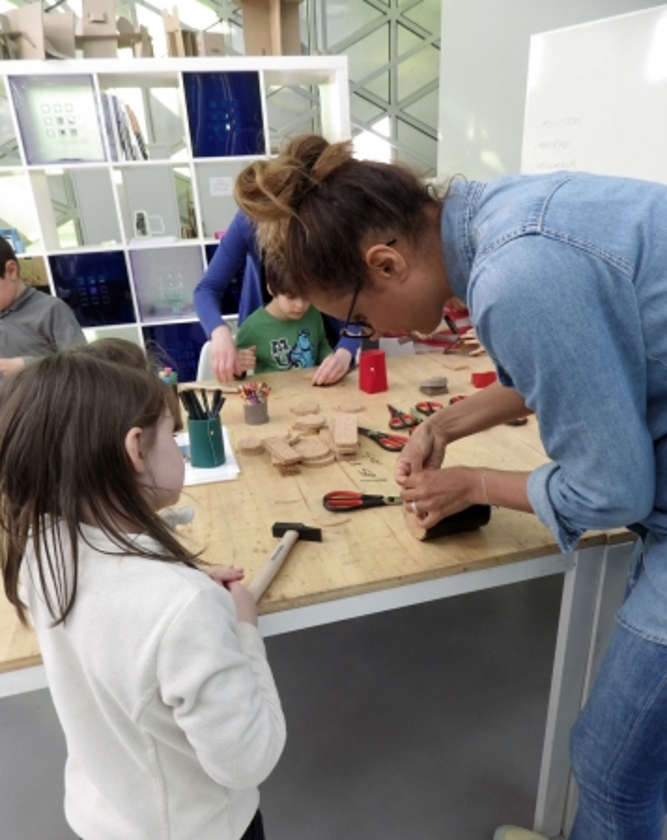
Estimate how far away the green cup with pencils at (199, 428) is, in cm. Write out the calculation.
Opposite edges: (201, 389), (202, 468)
Physical span parallel to the image plane ≈ 16.3 cm
Apparent span = √((202 - 201)² + (468 - 389)²) = 79 px
Focal length ≈ 580 px
Depth = focal length · physical span / apparent span = 580 · 16.3 / 79 = 119.7 cm
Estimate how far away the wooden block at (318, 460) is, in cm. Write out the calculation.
Opposite edges: (301, 464), (335, 455)
Physical span parallel to the image plane ≈ 7.3 cm
Apparent span = √((335 - 301)² + (464 - 455)²) = 35 px
Depth = focal length · physical span / apparent span = 580 · 7.3 / 35 = 121.0 cm
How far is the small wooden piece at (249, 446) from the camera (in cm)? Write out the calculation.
Opposite edges: (237, 445), (264, 445)
Physical span parallel to the image plane ≈ 5.9 cm
Apparent span = 264 - 237 = 27 px
Depth = focal length · physical span / apparent span = 580 · 5.9 / 27 = 126.7 cm
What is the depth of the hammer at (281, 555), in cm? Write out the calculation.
Opposite edges: (251, 594), (319, 528)
Physical span parallel to the image plane ≈ 14.4 cm
Apparent span = √((319 - 251)² + (594 - 528)²) = 95 px
Depth = focal length · physical span / apparent span = 580 · 14.4 / 95 = 87.9 cm
